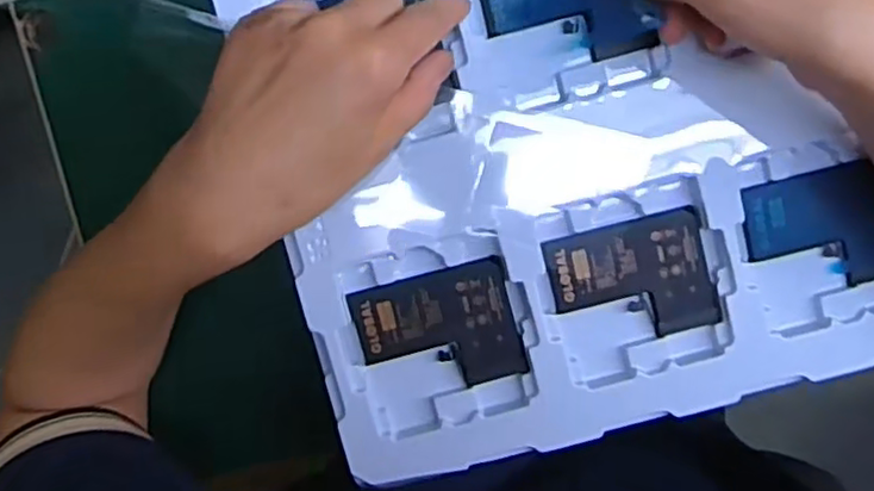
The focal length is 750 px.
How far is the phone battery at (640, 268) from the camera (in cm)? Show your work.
Endpoints: (554, 301), (707, 263)
Physical size ≈ 7.8 cm
Size in the image = √((707 - 554)² + (301 - 263)²) = 158 px
Distance = focal length · physical size / size in the image = 750 · 7.8 / 158 = 37.0 cm
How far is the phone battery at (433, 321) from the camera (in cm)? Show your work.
Endpoints: (363, 353), (513, 313)
Physical size ≈ 7.8 cm
Size in the image = √((513 - 363)² + (353 - 313)²) = 155 px
Distance = focal length · physical size / size in the image = 750 · 7.8 / 155 = 37.7 cm
